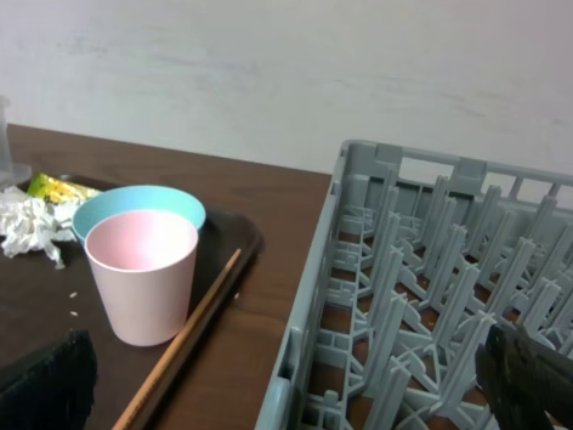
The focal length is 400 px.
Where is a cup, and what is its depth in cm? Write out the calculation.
Pixel: (142, 242)
Edge pixels: (141, 210), (141, 345)
Size in pixels = 345 - 210 = 135 px
Real size ≈ 9.9 cm
Distance from the camera = focal length × real size / size in pixels = 400 × 9.9 / 135 = 29.3 cm
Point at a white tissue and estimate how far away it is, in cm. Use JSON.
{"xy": [12, 214], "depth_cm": 37.3}
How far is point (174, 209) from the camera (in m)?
0.401
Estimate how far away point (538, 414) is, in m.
0.069
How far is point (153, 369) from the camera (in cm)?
27.7
